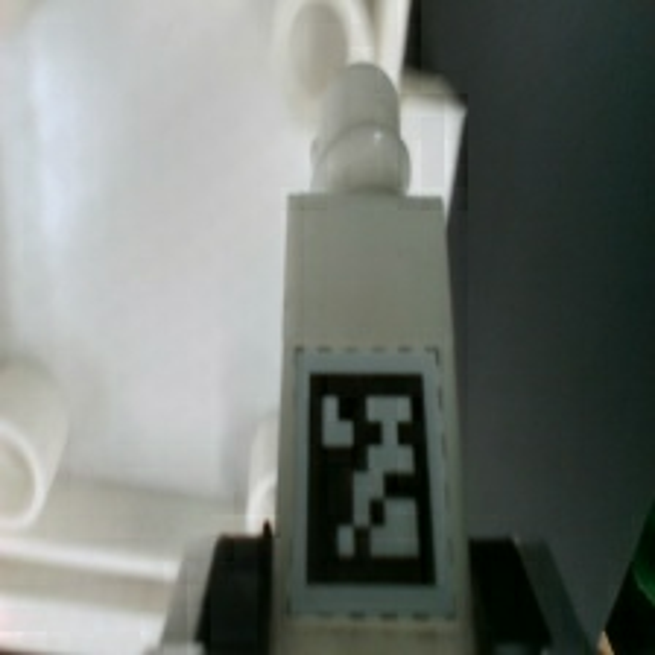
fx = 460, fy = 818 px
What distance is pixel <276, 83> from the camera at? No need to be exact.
17 centimeters from the camera.
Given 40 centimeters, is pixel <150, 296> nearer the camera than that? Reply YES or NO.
YES
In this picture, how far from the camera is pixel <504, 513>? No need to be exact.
It's 25 centimeters away.
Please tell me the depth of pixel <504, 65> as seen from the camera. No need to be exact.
Around 18 centimeters.
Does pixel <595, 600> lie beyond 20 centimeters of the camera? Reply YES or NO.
YES
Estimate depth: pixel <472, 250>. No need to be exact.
20 centimeters, roughly.
